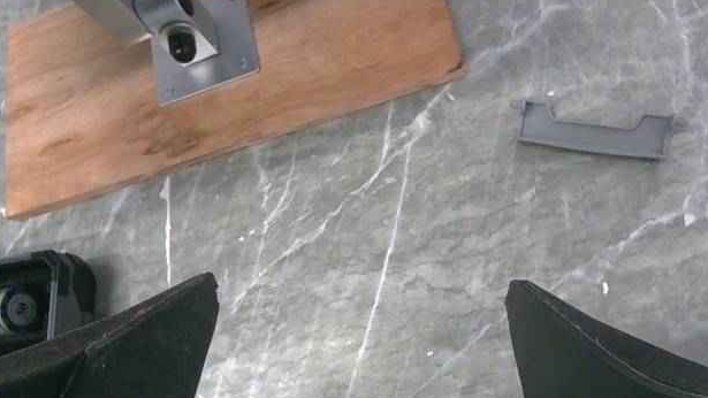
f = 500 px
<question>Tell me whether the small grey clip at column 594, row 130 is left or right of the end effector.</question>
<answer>right</answer>
